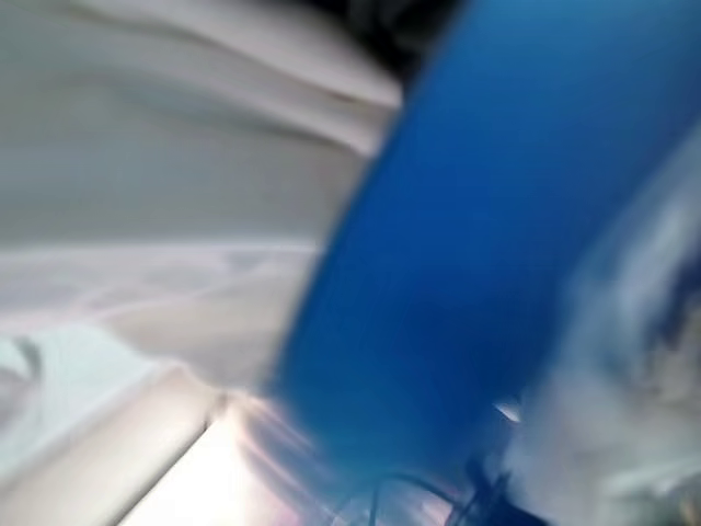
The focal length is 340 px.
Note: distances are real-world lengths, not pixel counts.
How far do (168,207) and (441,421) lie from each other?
0.10 meters

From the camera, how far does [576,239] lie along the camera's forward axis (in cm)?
7.3

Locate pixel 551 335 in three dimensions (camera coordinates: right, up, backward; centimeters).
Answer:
(4.3, -1.2, -7.6)

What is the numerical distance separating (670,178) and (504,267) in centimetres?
3.6

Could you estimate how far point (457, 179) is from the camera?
0.08 metres

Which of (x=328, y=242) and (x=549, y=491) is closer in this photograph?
(x=549, y=491)

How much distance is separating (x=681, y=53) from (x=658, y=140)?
2.1cm

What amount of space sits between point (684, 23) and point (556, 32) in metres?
0.07

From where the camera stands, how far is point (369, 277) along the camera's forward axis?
82mm

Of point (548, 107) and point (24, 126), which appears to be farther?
point (24, 126)

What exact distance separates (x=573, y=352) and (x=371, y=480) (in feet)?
0.18

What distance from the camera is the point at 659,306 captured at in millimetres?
73

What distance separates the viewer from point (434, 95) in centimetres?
7.6

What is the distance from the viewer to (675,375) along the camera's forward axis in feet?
0.24

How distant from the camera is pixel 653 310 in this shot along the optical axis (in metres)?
0.07

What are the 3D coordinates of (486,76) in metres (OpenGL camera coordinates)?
(0.027, 0.044, -0.072)

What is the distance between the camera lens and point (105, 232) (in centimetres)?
9.4

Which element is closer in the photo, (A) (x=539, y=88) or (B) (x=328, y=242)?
(A) (x=539, y=88)

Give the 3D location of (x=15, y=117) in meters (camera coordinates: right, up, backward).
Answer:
(-0.097, 0.046, -0.094)

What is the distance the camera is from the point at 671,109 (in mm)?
67

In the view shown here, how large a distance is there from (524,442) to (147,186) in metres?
0.12
